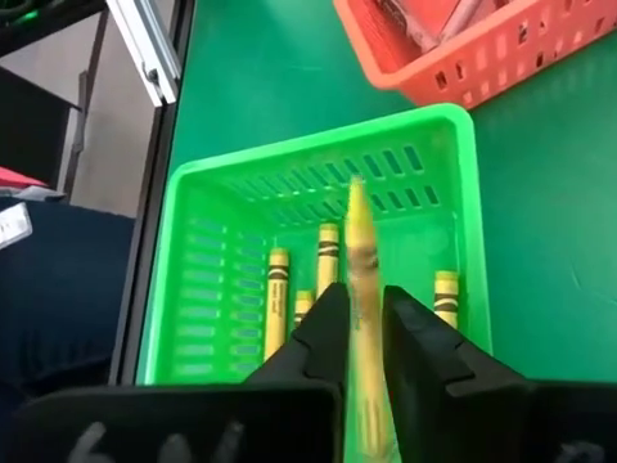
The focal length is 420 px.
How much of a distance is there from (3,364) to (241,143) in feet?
1.404

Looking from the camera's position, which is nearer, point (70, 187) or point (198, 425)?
point (198, 425)

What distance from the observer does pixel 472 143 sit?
0.109m

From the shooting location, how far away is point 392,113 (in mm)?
189

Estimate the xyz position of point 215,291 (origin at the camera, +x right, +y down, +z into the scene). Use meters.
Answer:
(-0.037, 0.024, 0.170)

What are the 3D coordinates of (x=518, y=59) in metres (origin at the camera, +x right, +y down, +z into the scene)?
(0.074, -0.061, 0.144)

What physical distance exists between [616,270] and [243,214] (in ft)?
0.469

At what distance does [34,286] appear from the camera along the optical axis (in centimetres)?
45.4

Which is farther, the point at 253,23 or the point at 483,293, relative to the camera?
the point at 253,23

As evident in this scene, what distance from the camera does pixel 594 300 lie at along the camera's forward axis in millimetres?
140

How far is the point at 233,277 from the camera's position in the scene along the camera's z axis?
0.178 meters

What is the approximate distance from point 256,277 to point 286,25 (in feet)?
0.481

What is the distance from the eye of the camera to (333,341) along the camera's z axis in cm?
7.3

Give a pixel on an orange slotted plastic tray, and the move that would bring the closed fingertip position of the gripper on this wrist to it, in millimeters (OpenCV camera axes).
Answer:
(490, 58), offset (45, -76, 26)

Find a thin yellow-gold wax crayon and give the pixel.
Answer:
(359, 251)

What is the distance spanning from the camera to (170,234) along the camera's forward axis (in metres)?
0.155

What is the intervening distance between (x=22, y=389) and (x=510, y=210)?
1.802 ft

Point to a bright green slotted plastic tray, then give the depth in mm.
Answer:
(199,269), 165 mm

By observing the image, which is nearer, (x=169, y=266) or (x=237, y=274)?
(x=169, y=266)

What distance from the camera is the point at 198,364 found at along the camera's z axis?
0.524 feet
